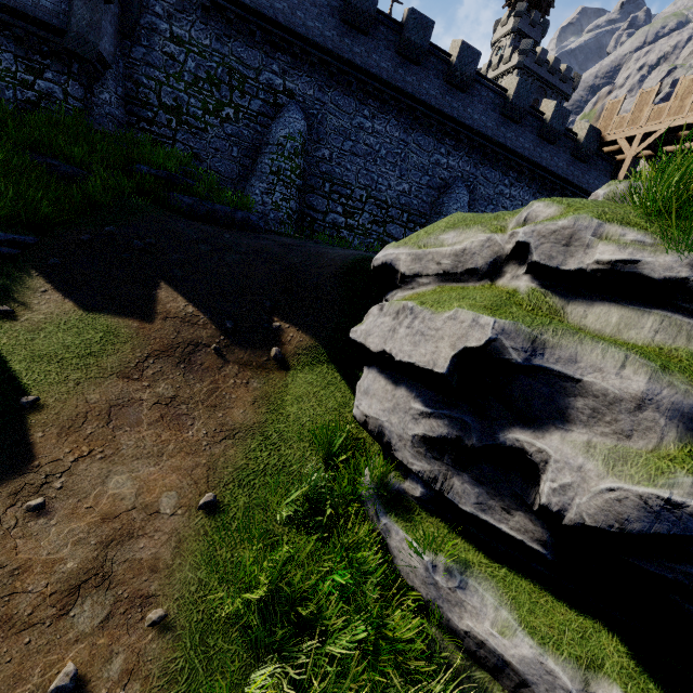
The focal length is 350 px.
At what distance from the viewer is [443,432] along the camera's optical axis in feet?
15.3

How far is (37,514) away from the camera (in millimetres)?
4262

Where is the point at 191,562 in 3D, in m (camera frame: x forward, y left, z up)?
(4.54, 2.03, -2.83)

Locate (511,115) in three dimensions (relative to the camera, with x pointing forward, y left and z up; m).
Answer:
(19.88, -9.47, 13.26)

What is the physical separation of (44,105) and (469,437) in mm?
17837

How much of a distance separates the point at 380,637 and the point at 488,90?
24.6 meters

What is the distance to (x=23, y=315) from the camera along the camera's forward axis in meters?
6.64

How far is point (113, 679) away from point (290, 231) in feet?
53.5

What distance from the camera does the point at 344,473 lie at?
19.5ft

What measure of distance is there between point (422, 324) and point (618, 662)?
428 cm

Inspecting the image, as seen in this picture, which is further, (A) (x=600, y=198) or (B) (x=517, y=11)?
(B) (x=517, y=11)

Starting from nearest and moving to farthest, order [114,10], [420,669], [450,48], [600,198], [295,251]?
[420,669] < [600,198] < [295,251] < [114,10] < [450,48]

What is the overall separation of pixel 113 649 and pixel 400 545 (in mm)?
3564

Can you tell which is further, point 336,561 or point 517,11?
point 517,11

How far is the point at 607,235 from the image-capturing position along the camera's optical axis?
13.3 feet

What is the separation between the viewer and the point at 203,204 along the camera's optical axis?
12500 mm

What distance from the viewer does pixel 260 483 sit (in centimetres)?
591

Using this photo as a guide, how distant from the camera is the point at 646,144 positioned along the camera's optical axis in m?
19.3

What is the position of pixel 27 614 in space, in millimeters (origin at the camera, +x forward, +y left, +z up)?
(3562, 3279, -2755)

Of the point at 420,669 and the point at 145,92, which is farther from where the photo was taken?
the point at 145,92

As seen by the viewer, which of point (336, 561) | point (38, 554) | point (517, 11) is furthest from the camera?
point (517, 11)

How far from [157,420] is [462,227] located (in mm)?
6046

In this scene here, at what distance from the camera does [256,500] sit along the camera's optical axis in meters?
5.61
